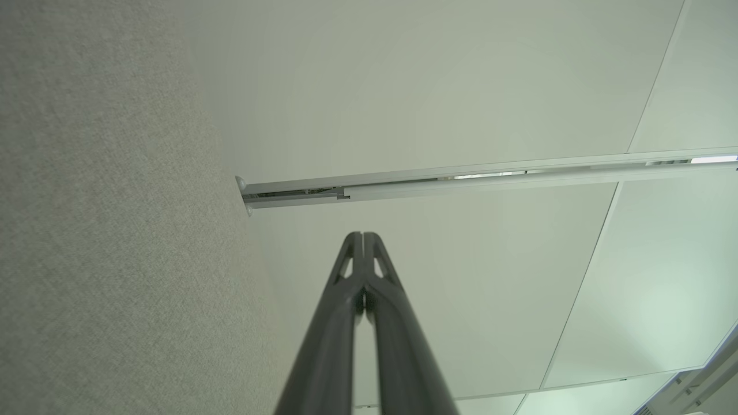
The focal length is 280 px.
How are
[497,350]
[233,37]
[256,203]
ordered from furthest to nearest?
[497,350] → [256,203] → [233,37]

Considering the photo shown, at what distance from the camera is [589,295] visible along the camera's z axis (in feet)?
3.335

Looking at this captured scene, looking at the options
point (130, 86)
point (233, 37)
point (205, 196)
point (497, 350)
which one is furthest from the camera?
point (497, 350)

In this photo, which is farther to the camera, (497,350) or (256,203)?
(497,350)

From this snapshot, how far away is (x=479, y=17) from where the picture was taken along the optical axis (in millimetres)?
570

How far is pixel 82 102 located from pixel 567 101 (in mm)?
856

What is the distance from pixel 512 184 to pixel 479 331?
24.16 inches

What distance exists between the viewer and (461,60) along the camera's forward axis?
2.006ft

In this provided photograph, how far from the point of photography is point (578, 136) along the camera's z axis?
720 millimetres

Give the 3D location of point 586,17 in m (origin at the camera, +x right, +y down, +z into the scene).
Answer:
(0.464, -0.436, 0.580)

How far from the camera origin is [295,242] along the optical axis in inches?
32.09

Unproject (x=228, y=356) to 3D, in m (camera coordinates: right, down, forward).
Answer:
(-0.147, 0.142, 0.286)

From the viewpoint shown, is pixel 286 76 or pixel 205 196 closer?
pixel 205 196

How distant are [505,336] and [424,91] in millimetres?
982

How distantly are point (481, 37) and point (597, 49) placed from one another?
0.279 m

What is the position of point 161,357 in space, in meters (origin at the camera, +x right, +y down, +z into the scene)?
(-0.150, 0.099, 0.194)

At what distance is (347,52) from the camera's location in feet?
1.921

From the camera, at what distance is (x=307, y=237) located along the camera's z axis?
0.810m

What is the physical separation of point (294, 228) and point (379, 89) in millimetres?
425

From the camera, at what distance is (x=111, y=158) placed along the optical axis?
17.1 cm

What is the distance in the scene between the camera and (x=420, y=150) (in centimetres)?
71.0

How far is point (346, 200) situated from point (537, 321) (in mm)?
896

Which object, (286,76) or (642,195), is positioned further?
(642,195)
